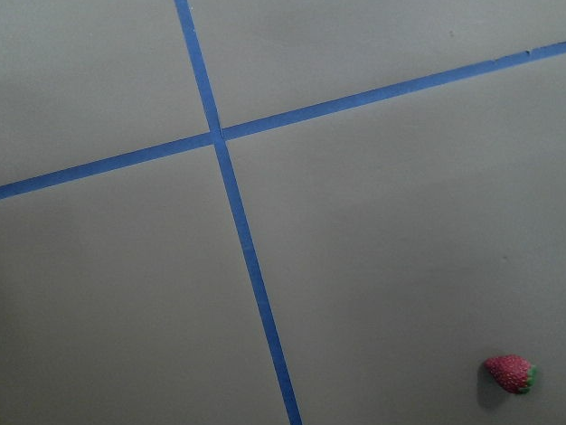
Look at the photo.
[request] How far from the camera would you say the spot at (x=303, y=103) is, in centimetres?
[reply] 34.0 centimetres
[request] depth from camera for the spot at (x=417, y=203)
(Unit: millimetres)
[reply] 349 millimetres
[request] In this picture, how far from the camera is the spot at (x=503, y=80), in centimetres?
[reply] 34.9 centimetres
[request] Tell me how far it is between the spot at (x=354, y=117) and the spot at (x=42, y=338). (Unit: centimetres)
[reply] 31.0 centimetres
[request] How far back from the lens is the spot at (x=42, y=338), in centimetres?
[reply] 33.6 centimetres
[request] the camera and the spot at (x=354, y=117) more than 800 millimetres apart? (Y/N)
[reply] N
